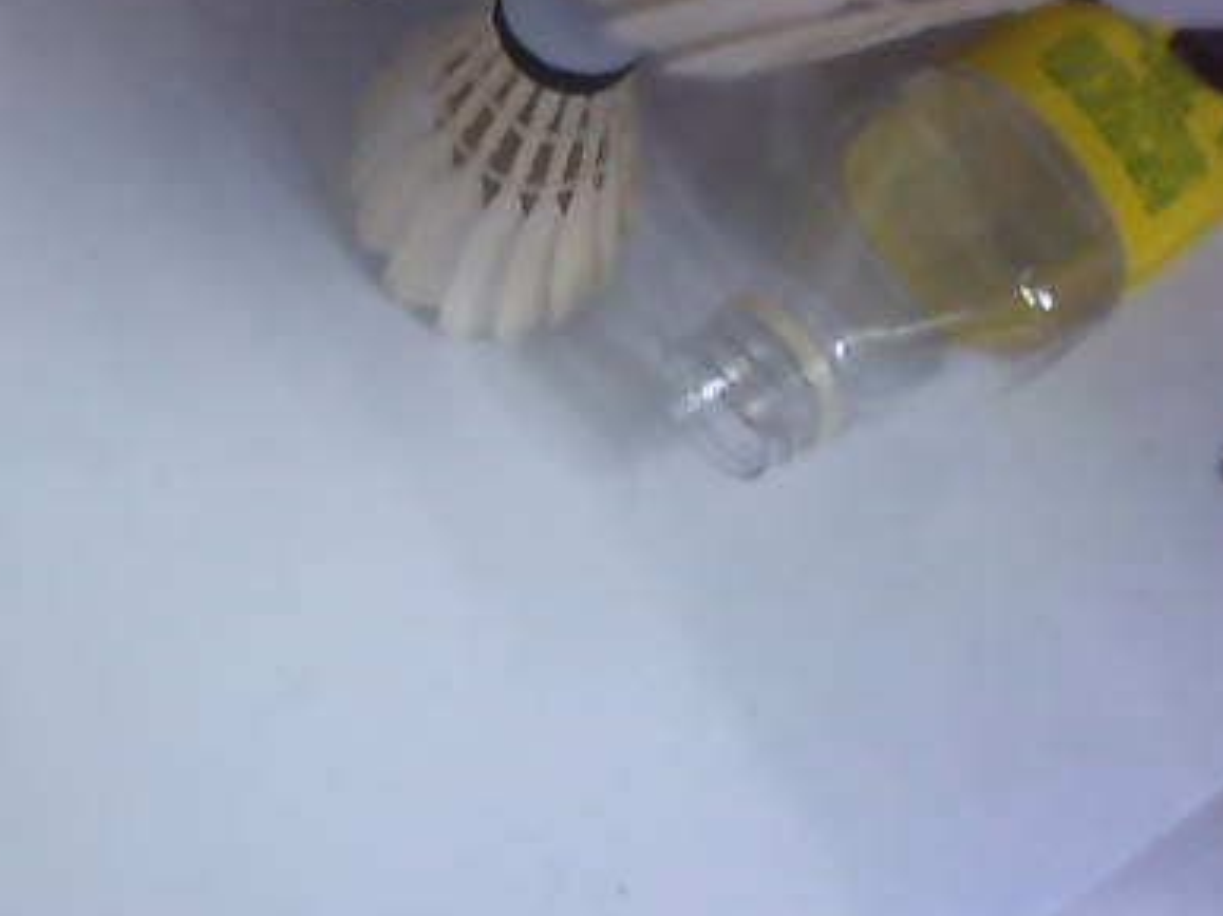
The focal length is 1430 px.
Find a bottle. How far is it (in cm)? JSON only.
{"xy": [1047, 166], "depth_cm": 24.8}
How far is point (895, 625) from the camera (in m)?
0.288
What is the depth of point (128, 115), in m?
0.284
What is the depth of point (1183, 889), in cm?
34.8
